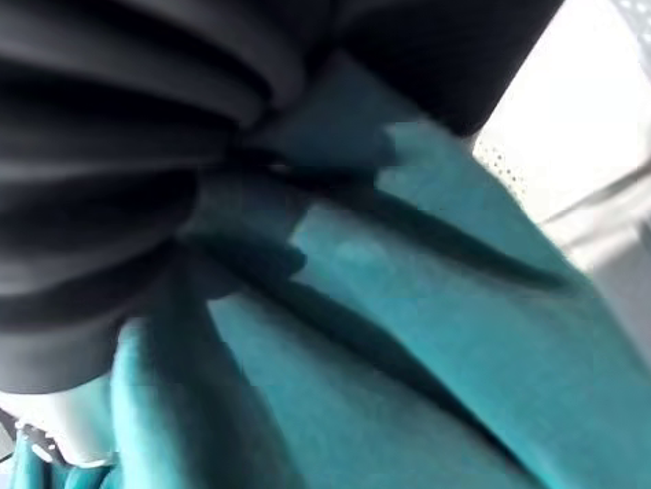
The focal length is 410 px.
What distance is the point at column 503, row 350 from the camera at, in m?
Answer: roughly 0.067 metres
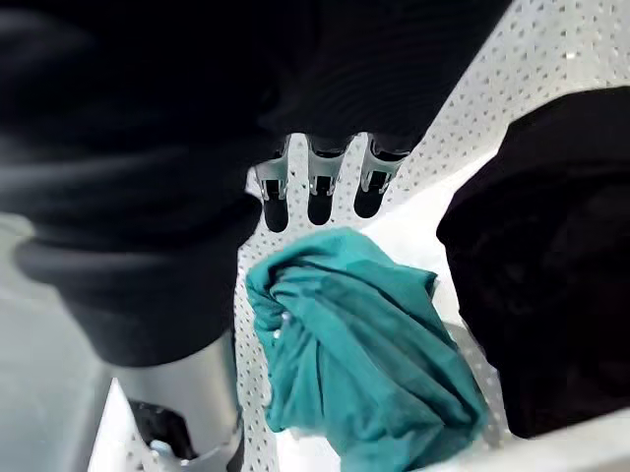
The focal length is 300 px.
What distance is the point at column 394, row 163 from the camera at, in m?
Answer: roughly 0.118 metres
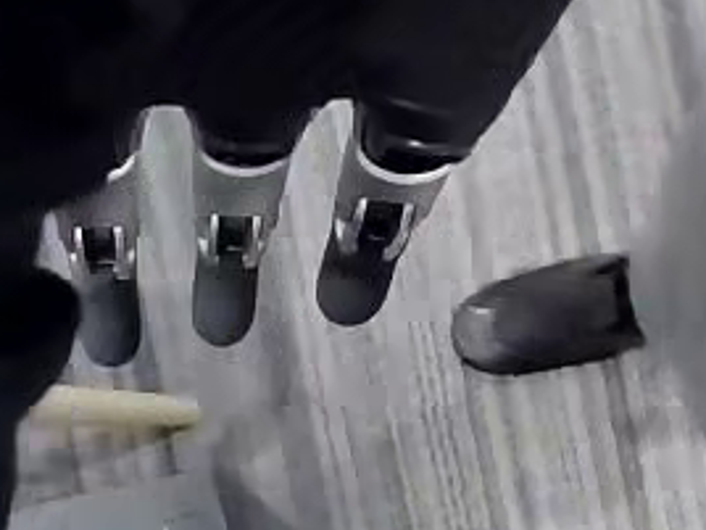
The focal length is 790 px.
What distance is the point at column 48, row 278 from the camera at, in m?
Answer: roughly 0.058 metres
